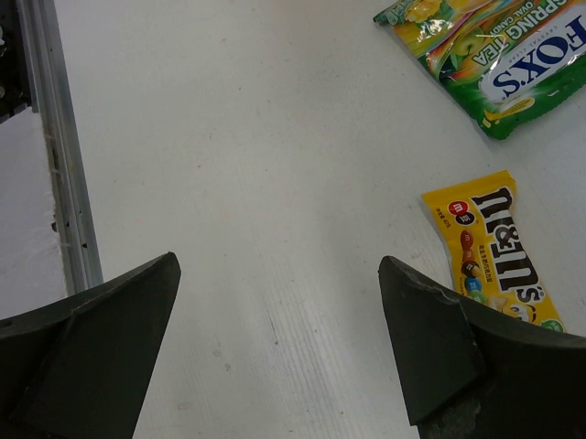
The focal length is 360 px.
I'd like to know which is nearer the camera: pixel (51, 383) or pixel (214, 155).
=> pixel (51, 383)
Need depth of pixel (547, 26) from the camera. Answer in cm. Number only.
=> 26.6
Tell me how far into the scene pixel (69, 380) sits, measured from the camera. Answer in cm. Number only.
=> 7.8
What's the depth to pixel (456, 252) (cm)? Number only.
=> 26.3
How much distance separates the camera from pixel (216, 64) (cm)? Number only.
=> 37.9
